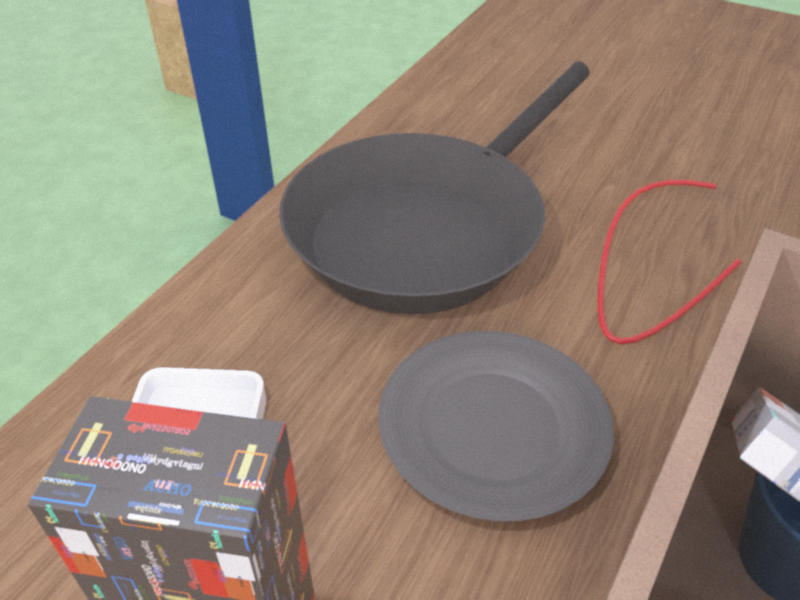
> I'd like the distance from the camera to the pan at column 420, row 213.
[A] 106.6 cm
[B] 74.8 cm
[B]
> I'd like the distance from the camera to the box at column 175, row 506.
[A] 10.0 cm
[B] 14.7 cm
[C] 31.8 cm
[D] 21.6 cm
[C]
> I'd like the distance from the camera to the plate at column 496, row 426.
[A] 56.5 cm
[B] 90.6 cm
[A]
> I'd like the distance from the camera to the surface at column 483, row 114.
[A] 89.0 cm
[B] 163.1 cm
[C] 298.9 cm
[A]
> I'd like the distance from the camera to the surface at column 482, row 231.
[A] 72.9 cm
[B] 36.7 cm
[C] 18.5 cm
[A]
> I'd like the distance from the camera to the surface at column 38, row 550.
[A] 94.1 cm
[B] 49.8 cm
[B]
